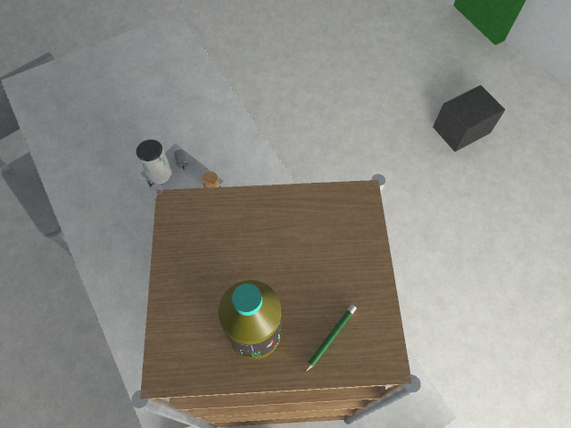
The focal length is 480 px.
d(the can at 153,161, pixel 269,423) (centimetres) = 71.0
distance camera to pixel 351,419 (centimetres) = 107.8
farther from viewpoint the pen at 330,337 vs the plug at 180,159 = plug
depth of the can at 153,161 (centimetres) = 119.5
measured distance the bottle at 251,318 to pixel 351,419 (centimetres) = 70.4
